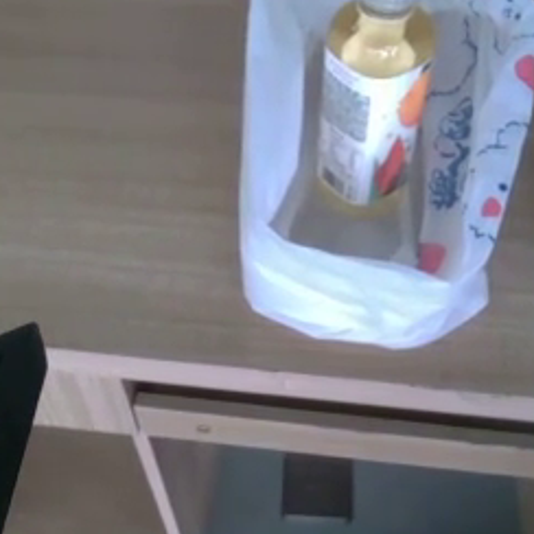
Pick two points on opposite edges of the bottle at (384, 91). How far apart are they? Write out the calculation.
Real span ≈ 6.5 cm
Endpoints: (321, 85), (426, 95)
Apparent span = √((426 - 321)² + (95 - 85)²) = 105 px
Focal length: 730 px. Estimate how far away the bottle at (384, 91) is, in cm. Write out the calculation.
Depth = focal length × real span / apparent span = 730 × 6.5 / 105 = 45.2 cm
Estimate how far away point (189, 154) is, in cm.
56.0
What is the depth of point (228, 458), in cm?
117.6
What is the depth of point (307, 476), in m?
1.14
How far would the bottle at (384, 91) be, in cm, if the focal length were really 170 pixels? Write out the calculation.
Depth = focal length × real span / apparent span = 170 × 6.5 / 105 = 10.5 cm
